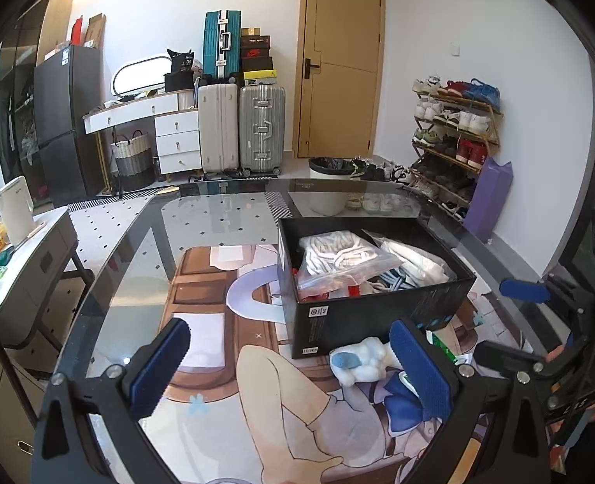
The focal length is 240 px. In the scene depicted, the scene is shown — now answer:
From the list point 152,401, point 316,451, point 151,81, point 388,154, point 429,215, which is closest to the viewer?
point 152,401

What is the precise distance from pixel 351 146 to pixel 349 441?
8.871 ft

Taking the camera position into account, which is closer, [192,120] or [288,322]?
[288,322]

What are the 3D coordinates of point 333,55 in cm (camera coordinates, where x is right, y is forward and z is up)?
(36.8, 182.6, 186.1)

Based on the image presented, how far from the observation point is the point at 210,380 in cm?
16.5

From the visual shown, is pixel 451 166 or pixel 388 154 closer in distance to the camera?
pixel 451 166

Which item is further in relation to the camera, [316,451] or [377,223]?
[377,223]

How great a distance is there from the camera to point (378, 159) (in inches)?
93.28

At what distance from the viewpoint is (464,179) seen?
1328 millimetres

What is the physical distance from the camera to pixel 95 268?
844 millimetres

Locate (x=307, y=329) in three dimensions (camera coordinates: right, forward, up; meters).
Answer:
(0.007, 0.166, -0.063)

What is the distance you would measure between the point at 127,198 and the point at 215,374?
1868 mm

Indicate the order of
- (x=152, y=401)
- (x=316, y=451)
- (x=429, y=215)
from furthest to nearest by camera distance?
1. (x=429, y=215)
2. (x=316, y=451)
3. (x=152, y=401)

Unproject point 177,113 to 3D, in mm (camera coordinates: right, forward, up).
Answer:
(-880, 1432, 962)

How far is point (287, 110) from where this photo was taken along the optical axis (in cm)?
207.8

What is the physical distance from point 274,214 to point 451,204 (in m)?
1.552

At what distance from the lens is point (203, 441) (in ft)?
0.390

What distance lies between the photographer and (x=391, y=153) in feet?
7.410

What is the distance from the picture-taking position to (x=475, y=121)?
1000 mm

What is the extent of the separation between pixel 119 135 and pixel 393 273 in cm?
240.9

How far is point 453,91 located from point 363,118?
1.336 m

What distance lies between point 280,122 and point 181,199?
1471 mm

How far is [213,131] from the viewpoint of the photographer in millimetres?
1577
